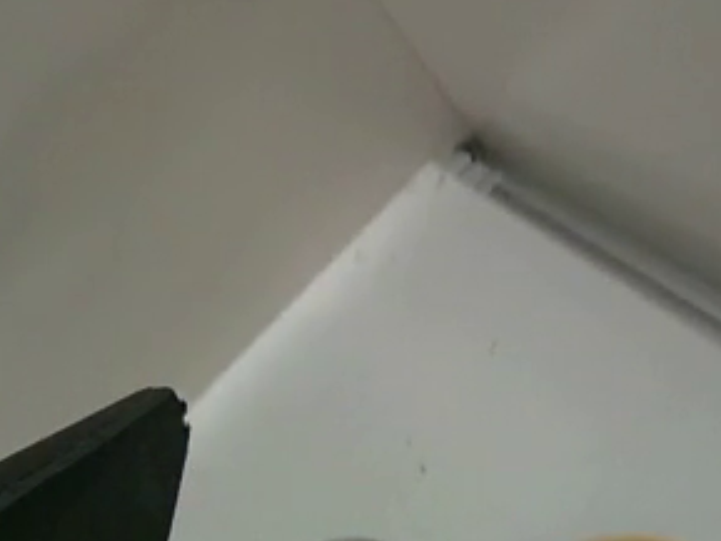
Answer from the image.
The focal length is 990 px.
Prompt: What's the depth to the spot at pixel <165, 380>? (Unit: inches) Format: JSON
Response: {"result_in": 34.8}

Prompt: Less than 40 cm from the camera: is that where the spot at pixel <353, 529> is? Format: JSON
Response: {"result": false}

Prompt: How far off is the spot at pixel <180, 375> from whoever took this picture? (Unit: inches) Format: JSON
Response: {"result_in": 35.1}

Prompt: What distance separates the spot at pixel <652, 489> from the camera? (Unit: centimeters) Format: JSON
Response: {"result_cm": 61.2}

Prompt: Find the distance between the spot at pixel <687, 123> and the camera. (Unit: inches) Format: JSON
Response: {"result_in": 22.2}

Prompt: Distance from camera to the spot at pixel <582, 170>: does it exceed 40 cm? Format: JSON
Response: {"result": true}

